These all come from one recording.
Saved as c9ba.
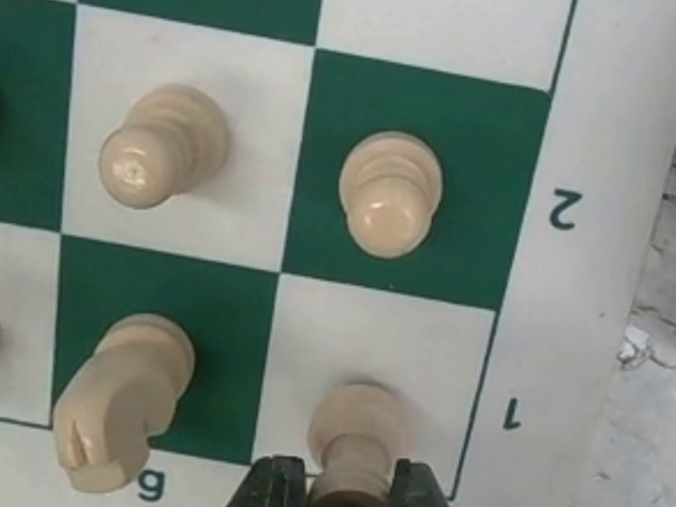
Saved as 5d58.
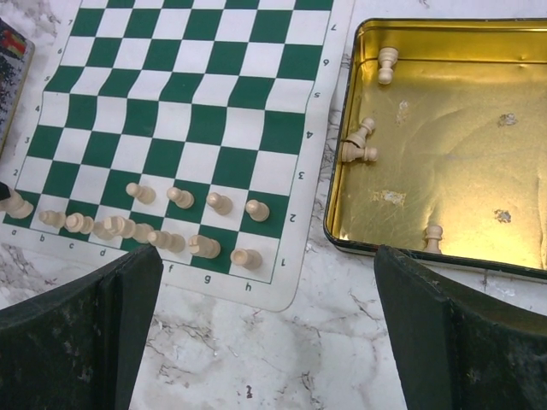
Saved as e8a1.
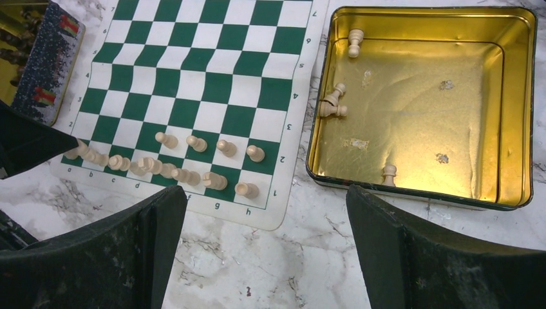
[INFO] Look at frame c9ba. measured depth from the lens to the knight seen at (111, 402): 0.144 m
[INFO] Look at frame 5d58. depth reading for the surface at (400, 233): 0.282 m
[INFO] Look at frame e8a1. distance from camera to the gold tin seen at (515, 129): 0.234 m
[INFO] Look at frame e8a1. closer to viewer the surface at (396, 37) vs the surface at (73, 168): The surface at (396, 37)
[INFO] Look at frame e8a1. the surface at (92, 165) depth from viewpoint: 0.364 m
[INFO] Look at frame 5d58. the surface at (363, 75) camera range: 0.314 m
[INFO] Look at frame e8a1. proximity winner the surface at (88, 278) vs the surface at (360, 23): The surface at (88, 278)
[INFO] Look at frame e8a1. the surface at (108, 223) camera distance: 0.093 m
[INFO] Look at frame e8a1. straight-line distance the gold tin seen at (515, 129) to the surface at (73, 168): 0.494 m
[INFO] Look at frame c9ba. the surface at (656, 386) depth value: 0.171 m
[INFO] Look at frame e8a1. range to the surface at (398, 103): 0.288 m
